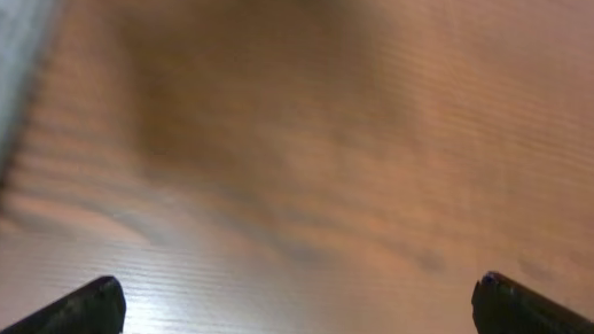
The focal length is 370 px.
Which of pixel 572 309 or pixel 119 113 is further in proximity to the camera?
pixel 572 309

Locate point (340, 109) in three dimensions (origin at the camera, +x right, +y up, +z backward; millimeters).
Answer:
(25, 33, -217)

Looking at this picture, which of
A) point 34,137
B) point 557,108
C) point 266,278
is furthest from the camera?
point 557,108

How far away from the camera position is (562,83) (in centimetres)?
25.8

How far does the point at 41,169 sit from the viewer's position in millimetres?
180

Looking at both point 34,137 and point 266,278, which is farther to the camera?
point 266,278

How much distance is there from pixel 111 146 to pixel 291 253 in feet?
0.365

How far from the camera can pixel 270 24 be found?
205 millimetres

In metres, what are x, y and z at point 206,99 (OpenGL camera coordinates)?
(-0.048, 0.036, -0.198)

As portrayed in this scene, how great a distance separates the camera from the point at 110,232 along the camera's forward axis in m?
0.189

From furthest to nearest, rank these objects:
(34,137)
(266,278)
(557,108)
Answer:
(557,108), (266,278), (34,137)

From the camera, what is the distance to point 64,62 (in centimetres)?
18.1

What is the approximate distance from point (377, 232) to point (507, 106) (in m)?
0.124

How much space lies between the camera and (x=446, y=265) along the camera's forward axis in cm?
24.0

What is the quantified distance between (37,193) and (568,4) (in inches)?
13.77

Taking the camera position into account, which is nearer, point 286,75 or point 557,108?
point 286,75

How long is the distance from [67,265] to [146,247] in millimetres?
38

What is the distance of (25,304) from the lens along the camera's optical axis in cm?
18.1

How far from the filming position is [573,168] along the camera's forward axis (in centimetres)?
26.3

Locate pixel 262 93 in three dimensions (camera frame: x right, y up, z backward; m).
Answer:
(-0.019, 0.041, -0.206)

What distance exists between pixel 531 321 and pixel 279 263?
15.1cm

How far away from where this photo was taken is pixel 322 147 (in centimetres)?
21.6
